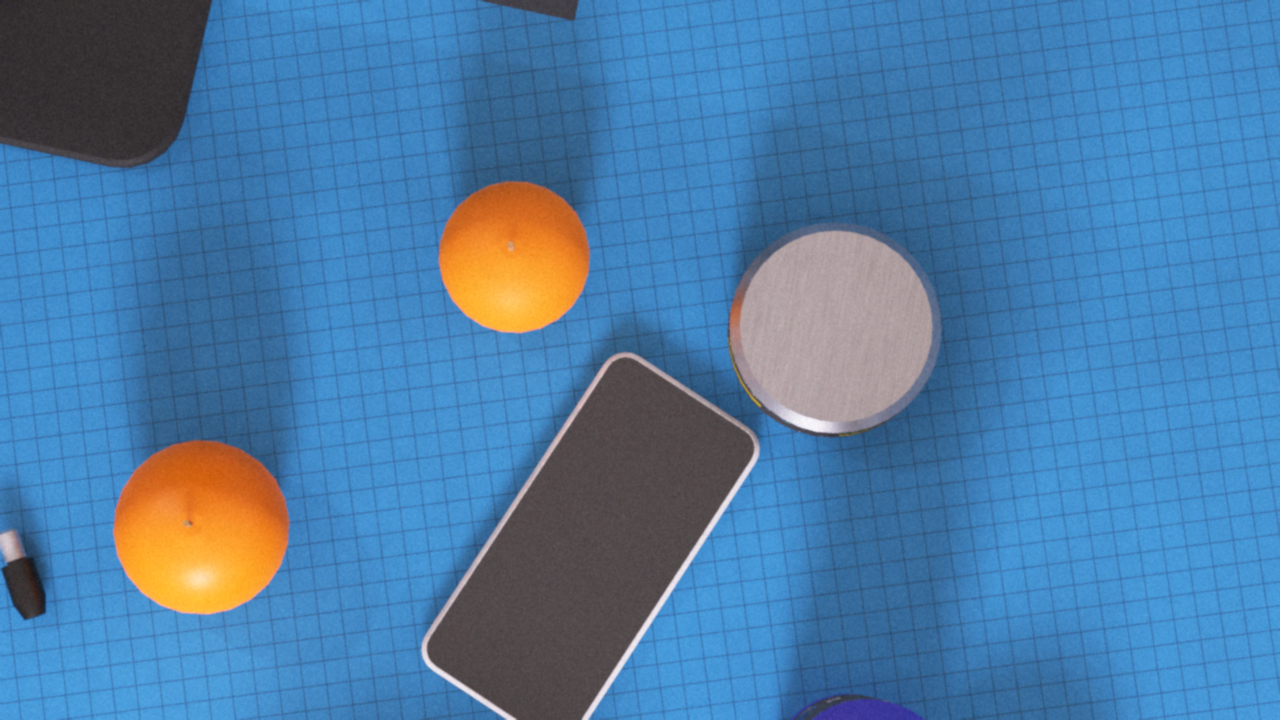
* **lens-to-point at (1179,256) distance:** 1.2 m
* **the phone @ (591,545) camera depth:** 1.2 m
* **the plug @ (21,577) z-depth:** 1.2 m
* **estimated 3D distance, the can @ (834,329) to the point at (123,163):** 0.3 m
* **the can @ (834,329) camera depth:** 1.2 m
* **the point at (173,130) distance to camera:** 1.2 m
